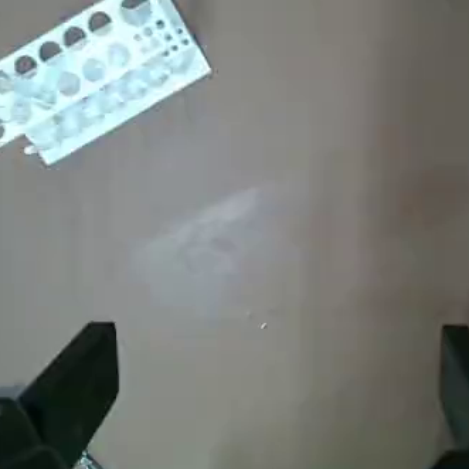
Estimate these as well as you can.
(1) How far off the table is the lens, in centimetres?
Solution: about 63.2 centimeters
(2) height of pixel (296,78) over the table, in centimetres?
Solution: about 0.0 centimeters
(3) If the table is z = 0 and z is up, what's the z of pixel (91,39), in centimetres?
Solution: about 9.6 centimeters
